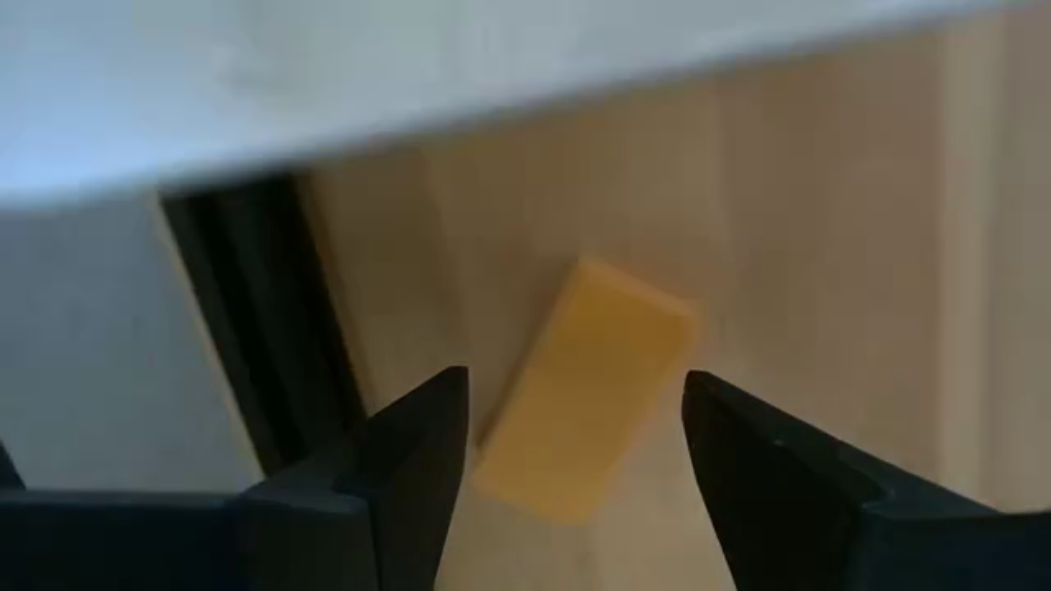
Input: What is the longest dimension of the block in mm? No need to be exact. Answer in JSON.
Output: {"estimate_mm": 67}
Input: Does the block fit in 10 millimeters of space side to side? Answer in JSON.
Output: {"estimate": false}
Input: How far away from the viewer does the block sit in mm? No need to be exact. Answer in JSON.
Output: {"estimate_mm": 129}
